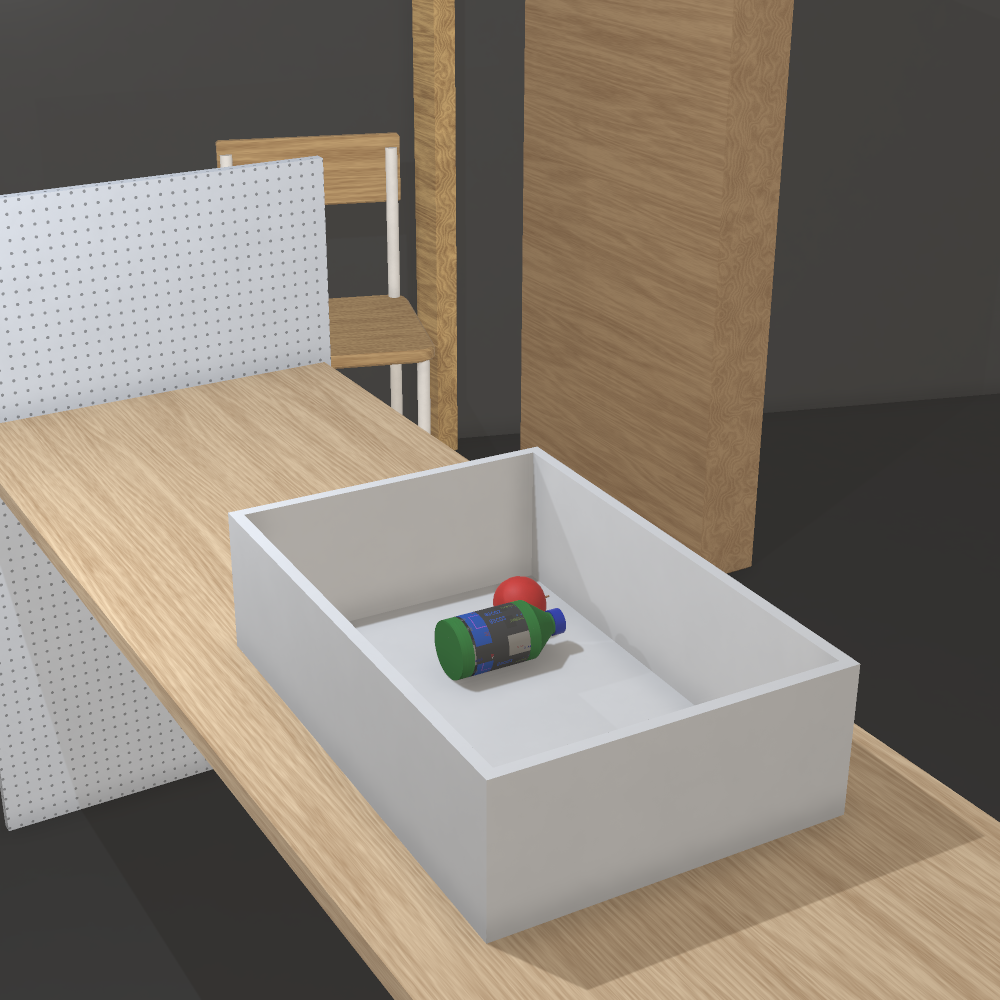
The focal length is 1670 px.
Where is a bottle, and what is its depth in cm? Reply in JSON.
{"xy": [494, 637], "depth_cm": 184.2}
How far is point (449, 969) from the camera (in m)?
1.431
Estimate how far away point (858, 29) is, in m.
4.205
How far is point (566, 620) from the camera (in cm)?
199.0
